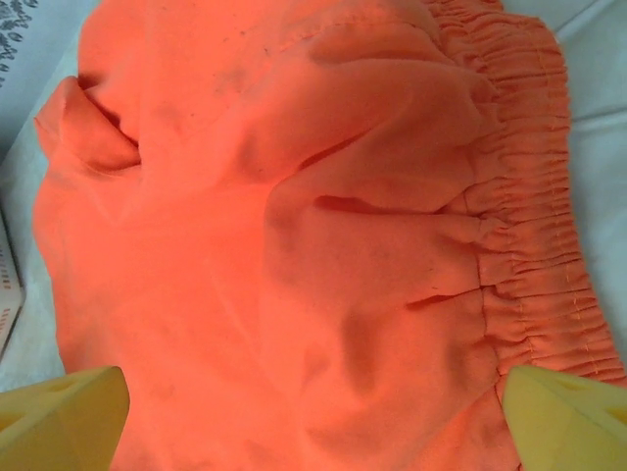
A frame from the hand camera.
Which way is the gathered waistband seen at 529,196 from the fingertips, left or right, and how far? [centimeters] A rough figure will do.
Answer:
My estimate is 8 centimeters right.
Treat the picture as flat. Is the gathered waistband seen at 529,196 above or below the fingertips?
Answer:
In the picture, the gathered waistband seen at 529,196 is above the fingertips.
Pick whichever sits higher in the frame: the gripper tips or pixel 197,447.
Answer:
The gripper tips are higher in the frame.
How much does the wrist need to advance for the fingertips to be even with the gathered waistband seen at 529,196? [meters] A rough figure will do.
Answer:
0.06 meters forward.
